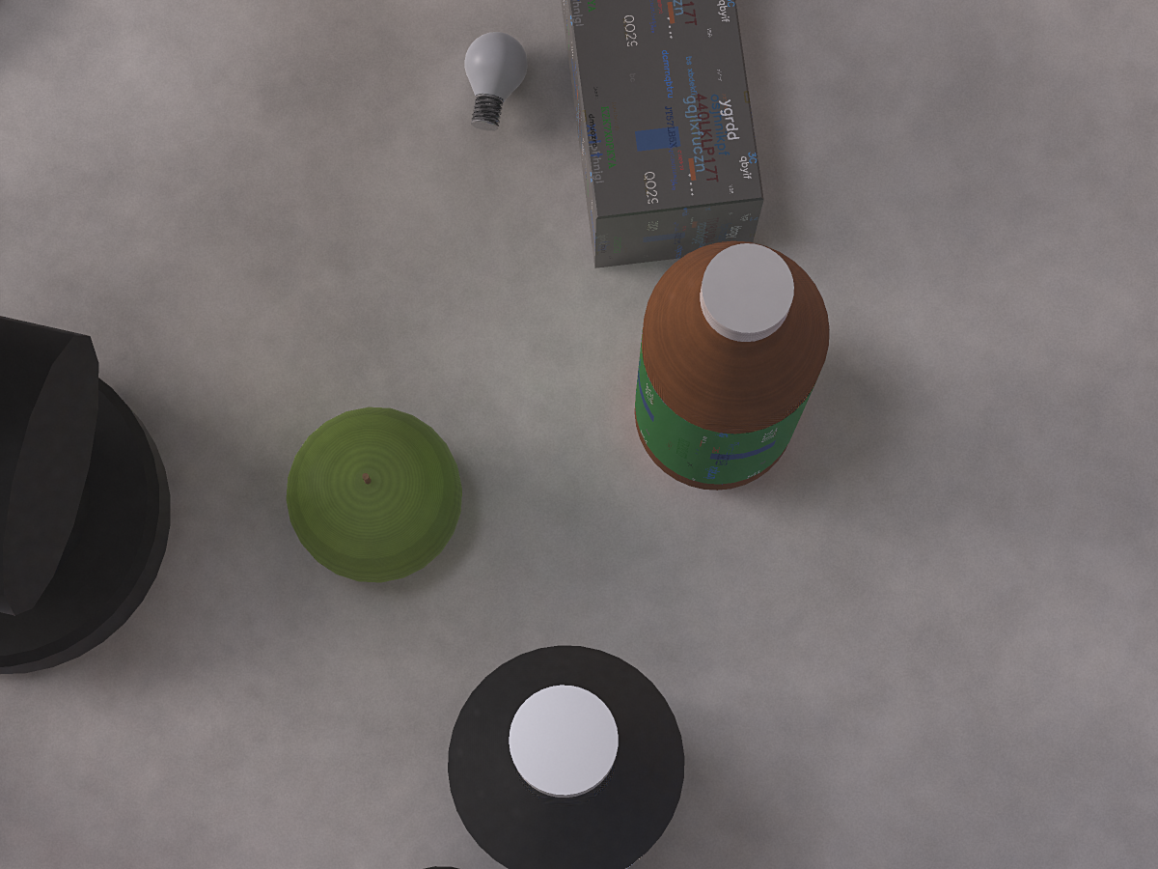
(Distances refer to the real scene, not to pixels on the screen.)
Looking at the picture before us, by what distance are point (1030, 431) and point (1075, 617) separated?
7.7 cm

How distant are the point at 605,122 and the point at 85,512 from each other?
251 mm

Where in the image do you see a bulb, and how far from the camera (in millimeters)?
[493, 75], 1004 millimeters

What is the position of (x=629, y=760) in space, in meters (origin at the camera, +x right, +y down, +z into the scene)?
(0.015, 0.099, 0.748)

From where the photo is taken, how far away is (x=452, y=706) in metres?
0.979

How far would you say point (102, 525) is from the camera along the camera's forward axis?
37.69 inches

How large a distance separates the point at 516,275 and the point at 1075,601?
26.1cm

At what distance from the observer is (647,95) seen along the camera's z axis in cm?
94.8

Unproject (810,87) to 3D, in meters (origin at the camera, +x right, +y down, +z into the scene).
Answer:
(0.096, -0.144, 1.027)

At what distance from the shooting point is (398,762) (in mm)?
975

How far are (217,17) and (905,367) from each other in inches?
12.66

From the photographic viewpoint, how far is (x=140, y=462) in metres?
0.962

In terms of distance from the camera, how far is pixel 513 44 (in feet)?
3.304

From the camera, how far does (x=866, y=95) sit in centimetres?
102.6

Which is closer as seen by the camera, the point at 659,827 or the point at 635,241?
the point at 659,827

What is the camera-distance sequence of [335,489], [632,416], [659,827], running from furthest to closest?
1. [632,416]
2. [335,489]
3. [659,827]

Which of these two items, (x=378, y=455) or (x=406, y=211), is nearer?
(x=378, y=455)

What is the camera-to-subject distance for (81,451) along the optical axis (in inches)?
33.83
